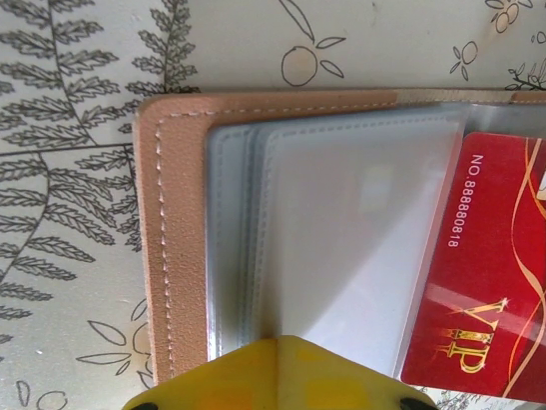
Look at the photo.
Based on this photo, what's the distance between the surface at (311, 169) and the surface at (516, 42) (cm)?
About 8.0 centimetres
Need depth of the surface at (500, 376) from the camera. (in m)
About 0.119 metres
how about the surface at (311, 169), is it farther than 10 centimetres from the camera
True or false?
False
